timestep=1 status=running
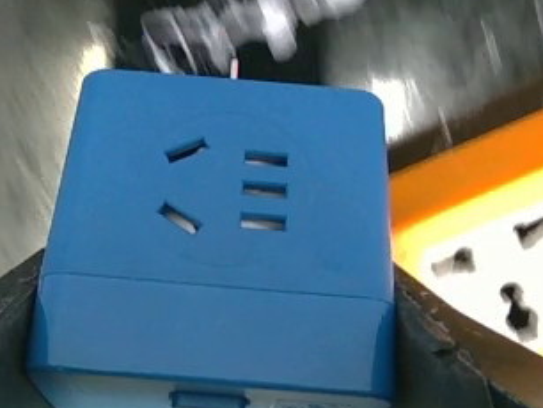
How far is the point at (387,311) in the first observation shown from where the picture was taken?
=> The depth is 11.4 centimetres.
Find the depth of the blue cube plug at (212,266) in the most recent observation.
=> The blue cube plug at (212,266) in the most recent observation sits about 11.3 centimetres away.
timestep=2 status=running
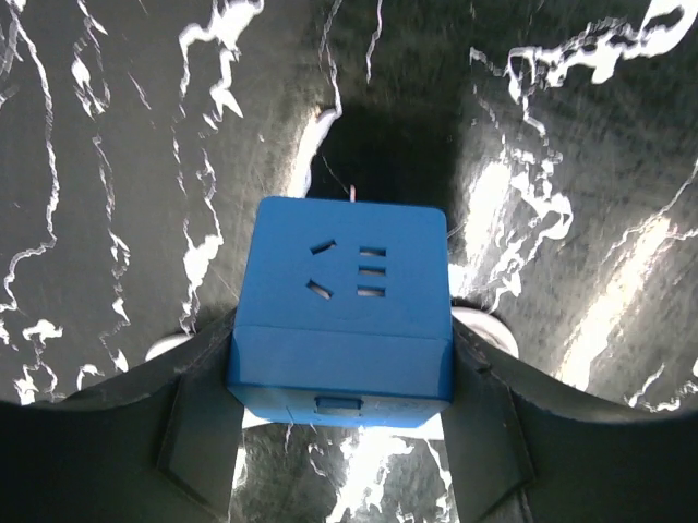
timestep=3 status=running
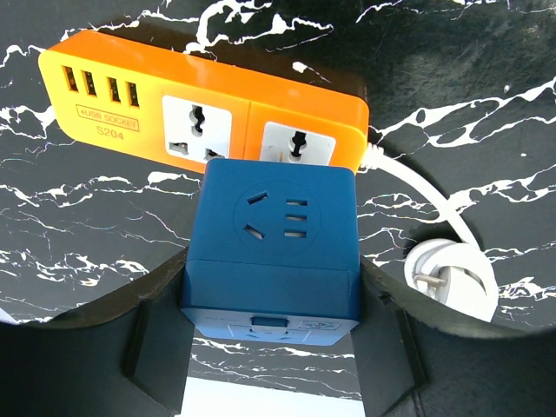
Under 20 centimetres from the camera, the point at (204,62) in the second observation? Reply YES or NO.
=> YES
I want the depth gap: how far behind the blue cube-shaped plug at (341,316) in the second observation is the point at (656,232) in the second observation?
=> 4.7 centimetres behind.
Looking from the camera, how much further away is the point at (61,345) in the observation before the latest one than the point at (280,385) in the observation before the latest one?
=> It's 11.4 centimetres farther away.
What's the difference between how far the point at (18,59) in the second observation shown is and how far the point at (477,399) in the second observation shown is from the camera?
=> That's about 6.7 centimetres.
